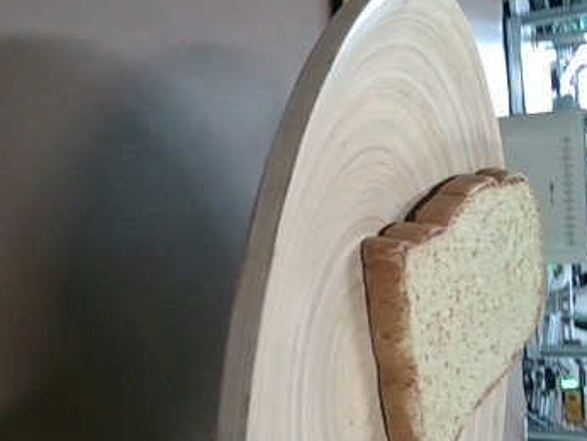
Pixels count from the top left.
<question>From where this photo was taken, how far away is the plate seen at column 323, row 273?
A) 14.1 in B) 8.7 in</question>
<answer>B)</answer>
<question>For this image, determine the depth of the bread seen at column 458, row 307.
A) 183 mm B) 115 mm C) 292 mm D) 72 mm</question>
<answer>C)</answer>
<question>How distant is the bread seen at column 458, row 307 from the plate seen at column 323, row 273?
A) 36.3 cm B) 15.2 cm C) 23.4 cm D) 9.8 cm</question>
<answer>D)</answer>
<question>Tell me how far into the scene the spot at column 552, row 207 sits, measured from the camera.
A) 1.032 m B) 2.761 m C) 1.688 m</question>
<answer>A)</answer>
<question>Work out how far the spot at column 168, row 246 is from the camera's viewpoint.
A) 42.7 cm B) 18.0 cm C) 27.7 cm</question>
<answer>C)</answer>
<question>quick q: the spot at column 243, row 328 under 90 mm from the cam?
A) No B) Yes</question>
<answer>A)</answer>
